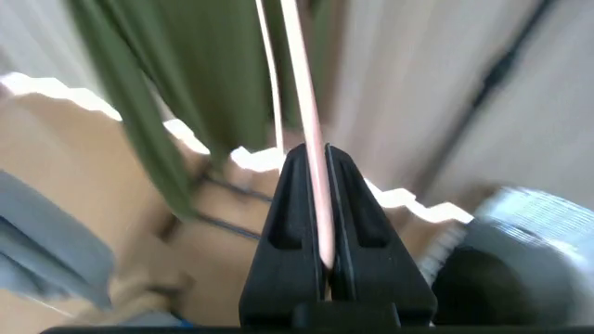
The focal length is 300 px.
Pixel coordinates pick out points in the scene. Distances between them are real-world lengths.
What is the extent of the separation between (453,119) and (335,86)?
332 mm

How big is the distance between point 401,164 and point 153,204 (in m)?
0.876

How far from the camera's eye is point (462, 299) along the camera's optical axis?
35.76 inches

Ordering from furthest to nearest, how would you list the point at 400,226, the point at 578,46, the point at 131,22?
1. the point at 400,226
2. the point at 578,46
3. the point at 131,22

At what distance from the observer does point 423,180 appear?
106.4 cm

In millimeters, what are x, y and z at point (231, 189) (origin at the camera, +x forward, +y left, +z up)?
(1109, 234, -79)

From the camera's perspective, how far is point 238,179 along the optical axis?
3.691 feet

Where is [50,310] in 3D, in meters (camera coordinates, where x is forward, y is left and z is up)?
(0.958, 0.781, -0.453)

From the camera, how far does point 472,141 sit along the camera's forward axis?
34.05 inches

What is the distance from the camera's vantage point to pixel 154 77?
1.781ft

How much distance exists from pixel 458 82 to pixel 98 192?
3.926ft

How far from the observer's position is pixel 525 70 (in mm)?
660

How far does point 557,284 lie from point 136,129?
1038 millimetres

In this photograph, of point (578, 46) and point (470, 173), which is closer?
point (578, 46)

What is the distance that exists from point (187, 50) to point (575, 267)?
983mm

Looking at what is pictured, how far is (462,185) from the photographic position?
1028mm

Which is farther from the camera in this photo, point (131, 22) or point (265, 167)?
point (265, 167)

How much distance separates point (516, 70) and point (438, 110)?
0.620 ft

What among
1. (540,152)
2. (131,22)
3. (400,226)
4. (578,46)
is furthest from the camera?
(400,226)

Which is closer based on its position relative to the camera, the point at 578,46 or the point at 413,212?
the point at 578,46

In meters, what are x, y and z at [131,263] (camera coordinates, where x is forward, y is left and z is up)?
(0.978, 0.533, -0.311)

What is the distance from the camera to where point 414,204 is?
1.125 meters

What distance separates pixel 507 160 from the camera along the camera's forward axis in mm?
885
